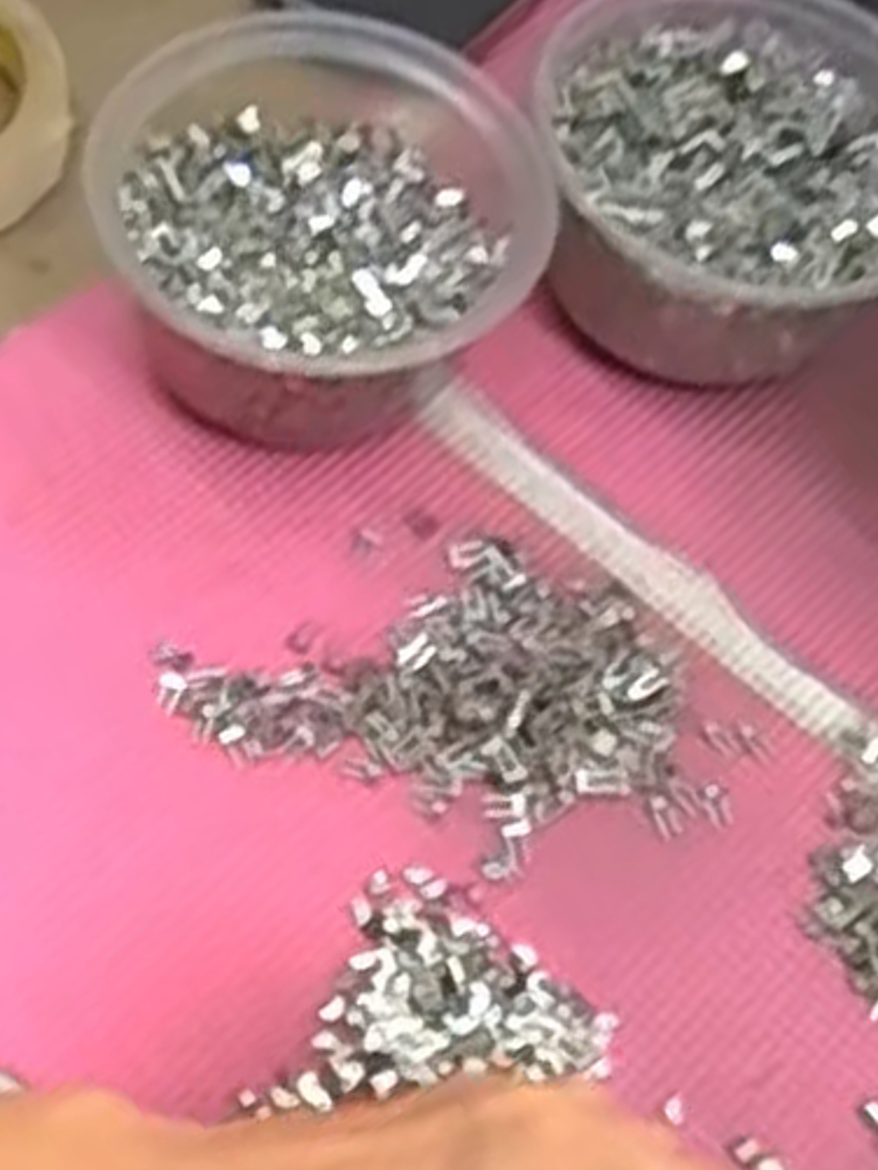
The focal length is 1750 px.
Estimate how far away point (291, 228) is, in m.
0.439
